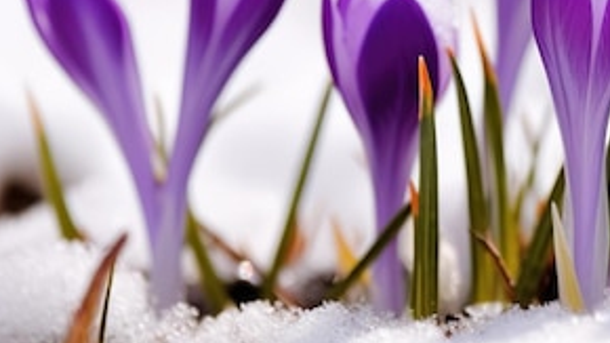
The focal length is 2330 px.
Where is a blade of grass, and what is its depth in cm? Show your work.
Location: (425, 209)
Opposite edges: (423, 59), (423, 318)
Size in pixels = 318 − 59 = 259 px
Physical size ≈ 4.5 cm
Distance = focal length × physical size ÷ size in pixels = 2330 × 4.5 ÷ 259 = 40.5 cm
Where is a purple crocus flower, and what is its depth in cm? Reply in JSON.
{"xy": [587, 51], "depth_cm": 39.3}
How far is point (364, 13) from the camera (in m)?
0.418
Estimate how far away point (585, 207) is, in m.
0.403
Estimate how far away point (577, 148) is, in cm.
40.1
